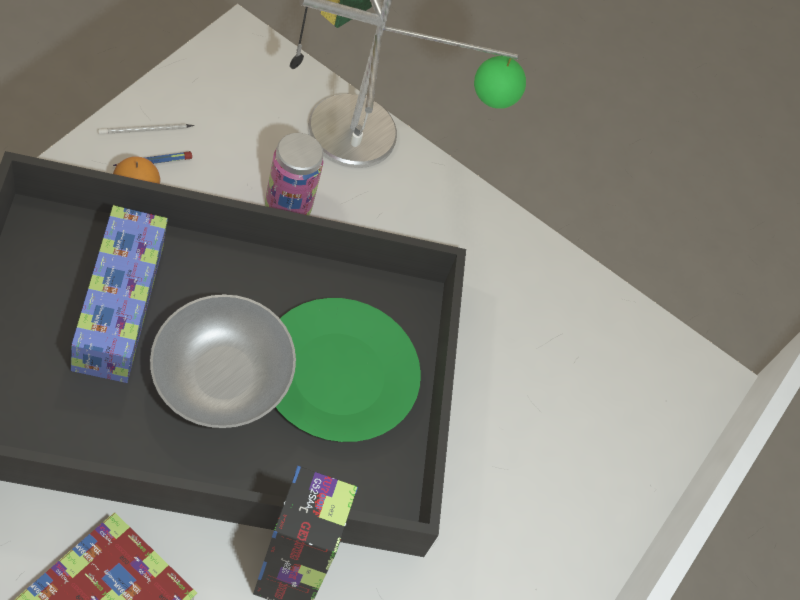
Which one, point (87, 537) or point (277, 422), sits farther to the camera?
point (277, 422)

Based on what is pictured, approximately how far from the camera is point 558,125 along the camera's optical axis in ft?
9.128

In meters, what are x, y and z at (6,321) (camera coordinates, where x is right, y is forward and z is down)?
(-0.481, 1.472, 0.026)

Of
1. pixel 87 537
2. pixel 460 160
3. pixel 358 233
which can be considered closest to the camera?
pixel 87 537

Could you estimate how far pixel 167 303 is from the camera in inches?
60.28

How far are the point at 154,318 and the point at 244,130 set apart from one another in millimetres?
334

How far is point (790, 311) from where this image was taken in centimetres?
264.1

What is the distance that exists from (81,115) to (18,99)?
5.21 inches

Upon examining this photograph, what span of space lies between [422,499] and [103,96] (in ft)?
4.754

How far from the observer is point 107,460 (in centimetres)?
140.8

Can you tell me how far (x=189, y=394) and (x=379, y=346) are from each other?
10.00 inches

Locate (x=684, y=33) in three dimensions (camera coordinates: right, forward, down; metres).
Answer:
(0.716, 3.032, -0.671)

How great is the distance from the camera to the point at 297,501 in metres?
1.215

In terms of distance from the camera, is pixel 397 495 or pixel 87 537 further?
pixel 397 495

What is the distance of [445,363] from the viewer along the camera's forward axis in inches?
58.65

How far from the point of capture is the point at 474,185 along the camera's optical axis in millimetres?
1737

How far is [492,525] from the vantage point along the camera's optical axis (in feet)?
4.821
